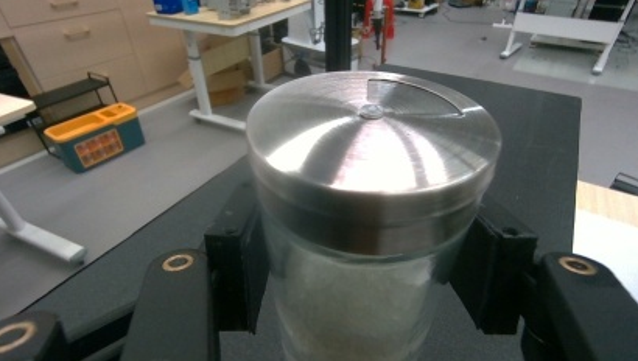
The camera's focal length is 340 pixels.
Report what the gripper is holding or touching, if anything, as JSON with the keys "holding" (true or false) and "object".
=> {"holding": true, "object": "clear jar with a silver metal lid and pale contents"}
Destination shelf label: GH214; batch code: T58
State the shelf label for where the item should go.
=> The item should go to the shelf labelled GH214.
Which one is less deep in the scene, the spot at (450,66) or the spot at (308,318)?
=> the spot at (308,318)
The spot at (559,11) closer than 8m to the lens?
=> yes
If I'm looking through this camera, how far away is the spot at (546,77) in metres?
=> 2.80m
How far is the brushed metal lid at (372,150) from where the picture was taken in metres?
=> 0.07m
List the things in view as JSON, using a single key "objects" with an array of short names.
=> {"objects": ["clear jar with metal lid", "black gripper jaws", "dark tabletop", "green and orange box", "white-legged tables", "wooden drawers", "small black rack", "cardboard", "grey floor"]}
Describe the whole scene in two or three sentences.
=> A black gripper has its jaws around a clear container with a shiny metal top and whitish contents, above a dark tabletop. Behind it is a room with a grey floor, white-legged tables and wooden drawers. A green and orange box sits on the floor to the left.
